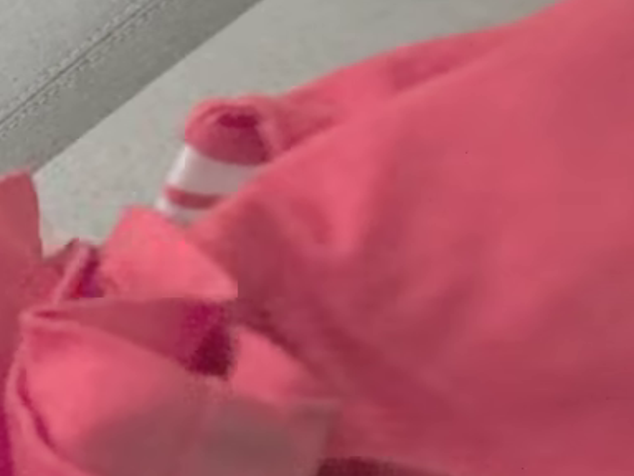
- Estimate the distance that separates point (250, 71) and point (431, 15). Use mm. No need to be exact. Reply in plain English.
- Going straight from point (250, 71) to point (431, 15) covers 52 mm.
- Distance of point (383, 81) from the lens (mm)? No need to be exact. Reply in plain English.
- From the viewpoint of this photo, point (383, 81) is 119 mm away.
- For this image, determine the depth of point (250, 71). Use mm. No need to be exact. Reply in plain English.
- In this image, the depth of point (250, 71) is roughly 249 mm.
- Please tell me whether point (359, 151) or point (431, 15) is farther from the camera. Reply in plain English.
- When point (359, 151) and point (431, 15) are compared by camera distance, the farther is point (431, 15).
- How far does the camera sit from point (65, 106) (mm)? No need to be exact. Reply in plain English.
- From the viewpoint of this photo, point (65, 106) is 397 mm away.
